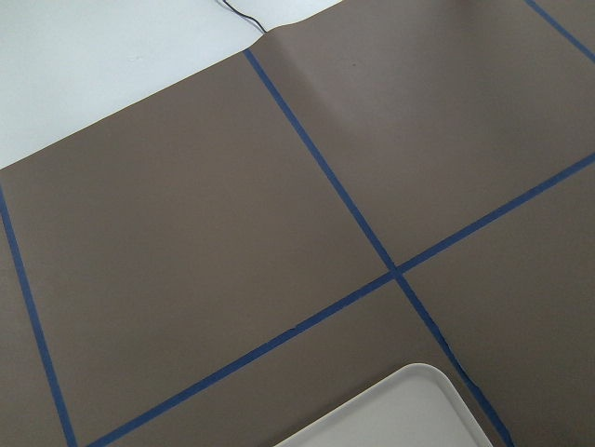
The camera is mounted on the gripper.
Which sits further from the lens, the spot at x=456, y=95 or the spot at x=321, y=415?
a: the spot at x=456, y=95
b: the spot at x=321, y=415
a: the spot at x=456, y=95
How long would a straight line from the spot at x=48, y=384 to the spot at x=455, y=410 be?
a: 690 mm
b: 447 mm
b: 447 mm
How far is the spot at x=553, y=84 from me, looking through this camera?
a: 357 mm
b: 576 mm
b: 576 mm
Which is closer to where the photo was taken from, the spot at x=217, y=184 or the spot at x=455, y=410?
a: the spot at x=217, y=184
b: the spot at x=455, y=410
b: the spot at x=455, y=410
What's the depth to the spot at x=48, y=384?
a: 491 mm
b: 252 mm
a: 491 mm
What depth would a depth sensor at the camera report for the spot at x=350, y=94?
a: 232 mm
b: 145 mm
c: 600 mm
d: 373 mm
c: 600 mm
